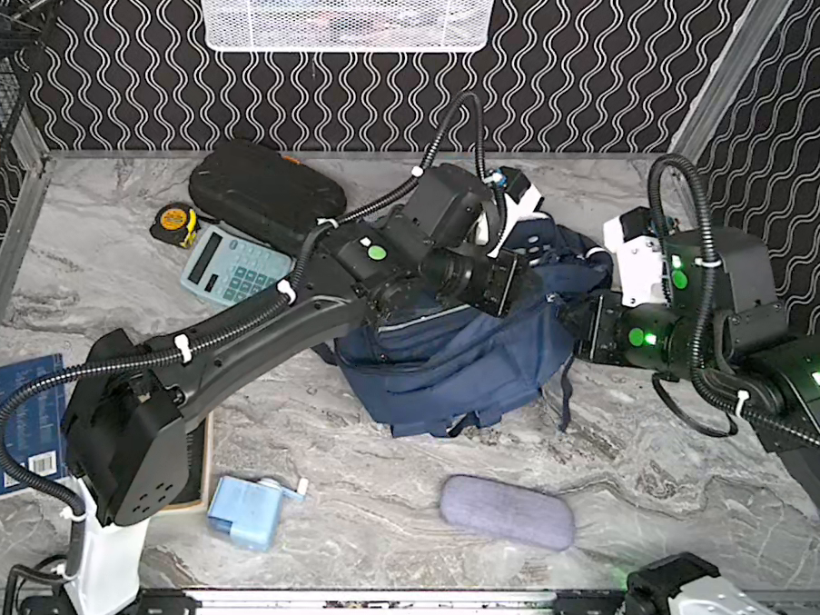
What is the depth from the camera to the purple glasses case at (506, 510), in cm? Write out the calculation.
Edges: (439, 491), (574, 528)
Physical size ~ 16.6 cm
Size in the image = sqrt((574 - 439)**2 + (528 - 491)**2) = 140 px
Focal length ~ 680 px
Distance from the camera = focal length * physical size / size in the image = 680 * 16.6 / 140 = 80.6 cm
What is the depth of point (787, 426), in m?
0.435
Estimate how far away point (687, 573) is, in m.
0.676
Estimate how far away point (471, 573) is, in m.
0.800
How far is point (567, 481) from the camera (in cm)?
87.2
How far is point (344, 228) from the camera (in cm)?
62.7
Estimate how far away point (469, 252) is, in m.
0.656
